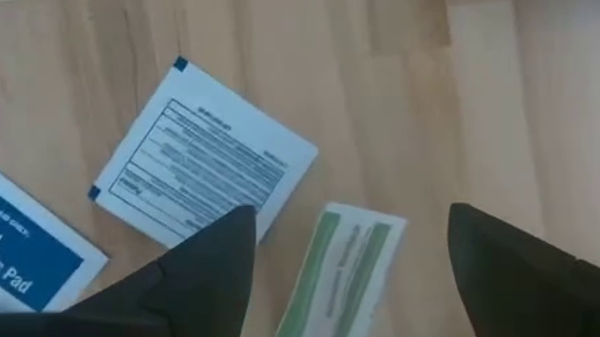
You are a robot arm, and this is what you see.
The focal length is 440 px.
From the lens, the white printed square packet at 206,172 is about 0.132 m away.
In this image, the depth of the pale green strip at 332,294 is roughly 0.138 m.
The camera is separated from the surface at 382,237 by 0.139 m.
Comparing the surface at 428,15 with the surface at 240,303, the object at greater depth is the surface at 428,15.
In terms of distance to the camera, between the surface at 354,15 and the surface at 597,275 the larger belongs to the surface at 354,15.
